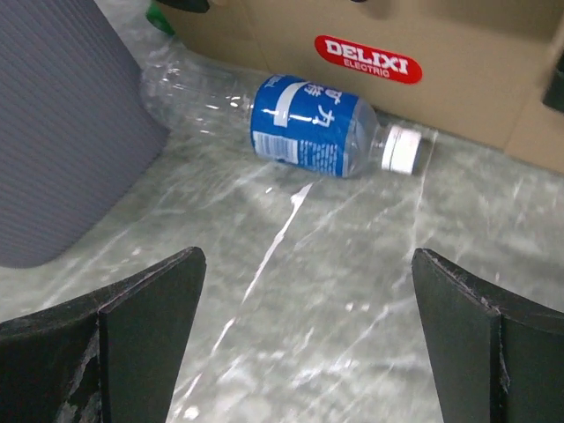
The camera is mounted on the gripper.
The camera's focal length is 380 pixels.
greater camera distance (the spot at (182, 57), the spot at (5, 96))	the spot at (182, 57)
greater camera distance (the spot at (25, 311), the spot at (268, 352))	the spot at (25, 311)
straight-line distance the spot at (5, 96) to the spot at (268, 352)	219 mm
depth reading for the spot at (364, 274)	256 mm
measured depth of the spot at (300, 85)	261 mm
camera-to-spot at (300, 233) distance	282 mm
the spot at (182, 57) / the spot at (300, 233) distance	160 mm
